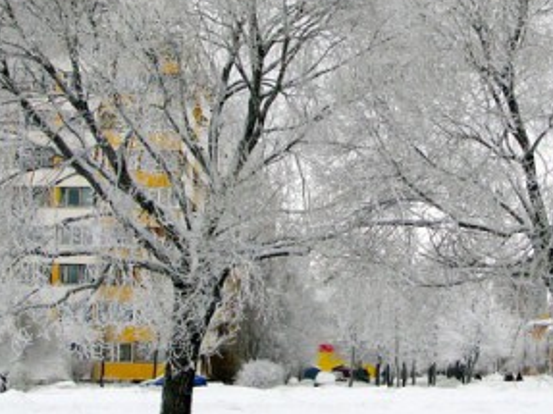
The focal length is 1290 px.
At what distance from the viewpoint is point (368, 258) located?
24032 millimetres

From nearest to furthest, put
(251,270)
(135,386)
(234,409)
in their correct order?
(251,270), (234,409), (135,386)

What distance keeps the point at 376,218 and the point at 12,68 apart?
7684mm

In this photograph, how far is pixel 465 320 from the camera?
86.3 feet

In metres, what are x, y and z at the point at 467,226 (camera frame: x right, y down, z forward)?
(3.47, 0.36, 23.40)

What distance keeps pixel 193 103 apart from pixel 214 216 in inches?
101

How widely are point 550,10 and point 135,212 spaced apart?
881 cm

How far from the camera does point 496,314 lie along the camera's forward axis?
24.9m

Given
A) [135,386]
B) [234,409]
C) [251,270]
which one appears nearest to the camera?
[251,270]

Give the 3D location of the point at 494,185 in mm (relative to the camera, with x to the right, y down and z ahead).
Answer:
(3970, -380, 23386)

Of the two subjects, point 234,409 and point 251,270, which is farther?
point 234,409

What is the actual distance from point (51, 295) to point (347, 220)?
8783 millimetres

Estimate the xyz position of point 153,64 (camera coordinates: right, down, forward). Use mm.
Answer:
(-2284, -2646, 24028)

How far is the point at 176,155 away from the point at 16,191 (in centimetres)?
322

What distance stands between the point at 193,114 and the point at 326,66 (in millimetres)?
2811

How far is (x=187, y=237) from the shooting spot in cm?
2394

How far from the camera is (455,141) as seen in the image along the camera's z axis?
77.3 feet

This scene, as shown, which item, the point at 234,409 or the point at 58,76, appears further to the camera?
the point at 234,409

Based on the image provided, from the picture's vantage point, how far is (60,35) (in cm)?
2460

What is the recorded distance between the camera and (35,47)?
80.3ft

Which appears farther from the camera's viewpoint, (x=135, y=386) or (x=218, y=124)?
(x=135, y=386)

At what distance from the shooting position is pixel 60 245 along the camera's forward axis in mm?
26042

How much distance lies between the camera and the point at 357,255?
2415 cm
